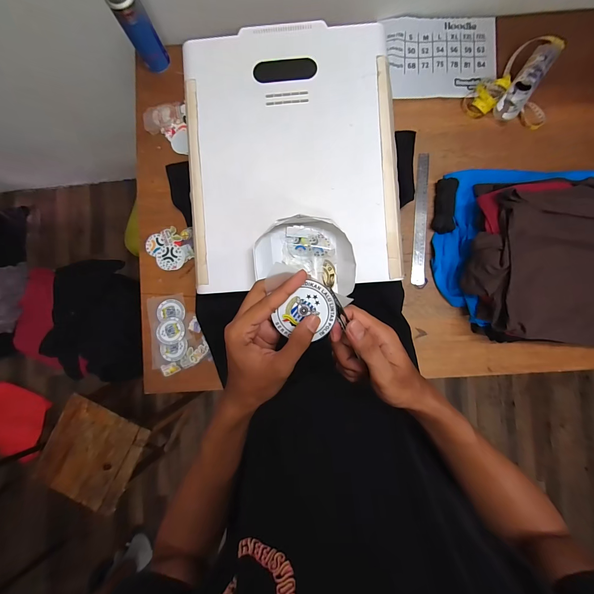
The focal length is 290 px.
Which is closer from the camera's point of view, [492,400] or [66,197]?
[492,400]

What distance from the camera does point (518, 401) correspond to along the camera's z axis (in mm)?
1444

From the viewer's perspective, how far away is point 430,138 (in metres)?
0.721

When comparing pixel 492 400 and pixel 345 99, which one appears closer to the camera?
pixel 345 99

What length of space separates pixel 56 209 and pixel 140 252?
4.527ft

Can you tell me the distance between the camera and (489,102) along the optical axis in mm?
689

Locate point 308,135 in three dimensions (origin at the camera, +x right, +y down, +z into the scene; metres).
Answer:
(0.023, -0.316, 0.564)

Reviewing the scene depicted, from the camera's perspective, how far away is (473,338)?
2.292 ft

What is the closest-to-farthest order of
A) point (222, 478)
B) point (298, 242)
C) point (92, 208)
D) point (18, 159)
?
point (222, 478) < point (298, 242) < point (18, 159) < point (92, 208)

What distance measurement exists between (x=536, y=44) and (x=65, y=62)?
1.767 meters

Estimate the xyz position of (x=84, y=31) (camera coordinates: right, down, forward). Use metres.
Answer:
(-0.939, -1.173, 1.273)

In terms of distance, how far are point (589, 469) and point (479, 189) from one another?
1.736 metres

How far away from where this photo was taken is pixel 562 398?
142.9 centimetres

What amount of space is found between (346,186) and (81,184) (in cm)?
167.9

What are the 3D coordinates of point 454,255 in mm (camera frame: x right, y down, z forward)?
(371, -97, 678)

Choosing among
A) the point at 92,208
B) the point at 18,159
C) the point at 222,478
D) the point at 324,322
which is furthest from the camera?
the point at 92,208

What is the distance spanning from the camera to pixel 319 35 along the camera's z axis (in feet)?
1.831

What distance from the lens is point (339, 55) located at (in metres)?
0.553

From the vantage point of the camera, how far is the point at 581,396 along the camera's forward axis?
1.445 m

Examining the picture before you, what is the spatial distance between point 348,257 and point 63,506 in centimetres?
206.7

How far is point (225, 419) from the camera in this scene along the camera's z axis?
30.6 cm

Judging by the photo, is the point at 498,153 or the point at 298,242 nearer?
the point at 298,242

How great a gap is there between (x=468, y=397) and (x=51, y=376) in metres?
2.132
